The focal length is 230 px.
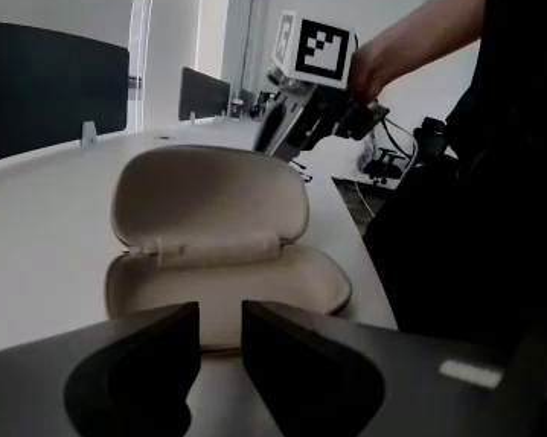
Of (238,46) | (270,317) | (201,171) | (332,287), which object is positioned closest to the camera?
(270,317)

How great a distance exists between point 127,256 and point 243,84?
2.598m

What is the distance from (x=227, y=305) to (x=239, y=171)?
0.310ft

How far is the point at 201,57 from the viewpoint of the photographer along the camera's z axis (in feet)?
4.322

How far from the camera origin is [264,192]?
0.175m

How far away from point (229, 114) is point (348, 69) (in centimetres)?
154.2

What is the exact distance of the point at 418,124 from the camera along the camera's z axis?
274.7cm

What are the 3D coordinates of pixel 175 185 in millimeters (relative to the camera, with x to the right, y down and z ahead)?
(-67, -23, 146)

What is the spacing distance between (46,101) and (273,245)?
503 mm

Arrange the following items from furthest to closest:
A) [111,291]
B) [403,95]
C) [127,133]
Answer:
[403,95] > [127,133] > [111,291]

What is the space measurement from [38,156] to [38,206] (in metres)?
0.253

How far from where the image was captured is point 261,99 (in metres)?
2.010

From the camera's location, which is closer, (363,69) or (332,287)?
(332,287)

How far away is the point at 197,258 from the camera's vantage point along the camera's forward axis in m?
0.157

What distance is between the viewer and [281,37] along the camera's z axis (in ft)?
0.708

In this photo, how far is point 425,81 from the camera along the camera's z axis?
2.481m

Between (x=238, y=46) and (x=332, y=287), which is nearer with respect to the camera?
(x=332, y=287)

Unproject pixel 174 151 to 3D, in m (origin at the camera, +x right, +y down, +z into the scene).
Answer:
(-0.068, -0.046, 0.143)

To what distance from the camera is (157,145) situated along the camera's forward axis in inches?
20.51

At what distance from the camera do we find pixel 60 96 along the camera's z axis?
29.9cm

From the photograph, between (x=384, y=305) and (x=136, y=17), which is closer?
(x=384, y=305)

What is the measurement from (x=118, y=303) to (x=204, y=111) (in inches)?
48.12

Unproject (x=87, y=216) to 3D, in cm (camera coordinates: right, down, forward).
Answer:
(-19.9, 0.3, 19.7)
